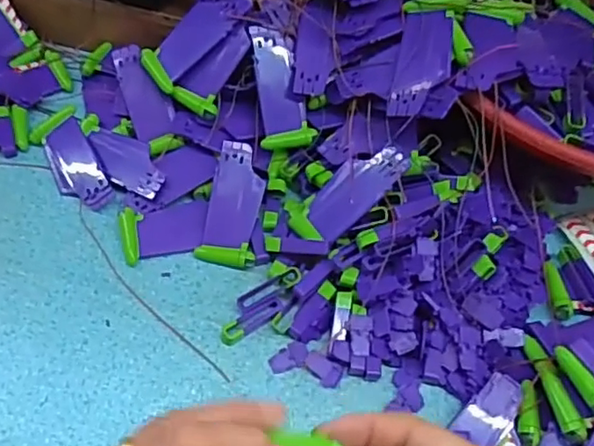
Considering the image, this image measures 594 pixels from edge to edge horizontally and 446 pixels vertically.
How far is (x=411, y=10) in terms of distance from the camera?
1.406 feet

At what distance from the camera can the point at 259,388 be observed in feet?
1.284

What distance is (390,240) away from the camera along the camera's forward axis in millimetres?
411

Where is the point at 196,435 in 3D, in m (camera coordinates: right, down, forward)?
(-0.033, 0.070, 0.198)

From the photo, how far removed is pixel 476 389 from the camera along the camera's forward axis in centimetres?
39.4

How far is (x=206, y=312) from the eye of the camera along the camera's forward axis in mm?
414

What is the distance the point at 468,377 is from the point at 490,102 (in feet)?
0.585

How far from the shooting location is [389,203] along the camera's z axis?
0.423m

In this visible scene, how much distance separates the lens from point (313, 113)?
17.94 inches

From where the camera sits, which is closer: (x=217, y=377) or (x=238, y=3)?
(x=217, y=377)

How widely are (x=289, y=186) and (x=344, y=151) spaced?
4.9cm

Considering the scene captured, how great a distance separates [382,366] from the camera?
0.406 m

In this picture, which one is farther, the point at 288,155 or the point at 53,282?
the point at 288,155

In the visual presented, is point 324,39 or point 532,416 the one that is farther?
point 324,39

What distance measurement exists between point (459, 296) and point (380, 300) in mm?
52

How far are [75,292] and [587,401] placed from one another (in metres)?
0.328

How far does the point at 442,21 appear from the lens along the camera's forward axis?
0.415 m

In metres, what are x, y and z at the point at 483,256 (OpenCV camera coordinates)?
(0.123, 0.022, 0.413)

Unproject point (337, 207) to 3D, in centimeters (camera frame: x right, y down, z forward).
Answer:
(2.8, -1.1, 42.9)

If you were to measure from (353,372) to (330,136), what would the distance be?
0.168 m

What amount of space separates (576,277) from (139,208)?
0.316 meters
